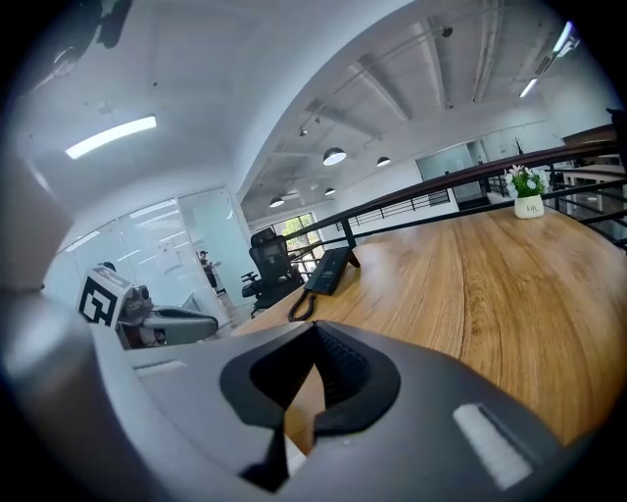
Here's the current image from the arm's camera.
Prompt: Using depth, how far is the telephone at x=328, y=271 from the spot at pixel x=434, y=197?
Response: 6.27 m

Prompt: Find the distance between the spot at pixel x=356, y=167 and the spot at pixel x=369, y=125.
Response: 1.89 m

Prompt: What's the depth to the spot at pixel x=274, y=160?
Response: 4.14 m

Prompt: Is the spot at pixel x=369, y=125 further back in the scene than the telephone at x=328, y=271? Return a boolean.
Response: true

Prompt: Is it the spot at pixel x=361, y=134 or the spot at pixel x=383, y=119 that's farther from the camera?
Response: the spot at pixel x=361, y=134

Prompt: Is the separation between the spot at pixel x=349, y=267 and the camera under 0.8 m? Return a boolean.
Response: true

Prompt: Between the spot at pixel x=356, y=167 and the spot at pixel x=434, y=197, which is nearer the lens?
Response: the spot at pixel x=434, y=197

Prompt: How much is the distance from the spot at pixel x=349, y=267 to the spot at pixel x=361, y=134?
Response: 5.47 m

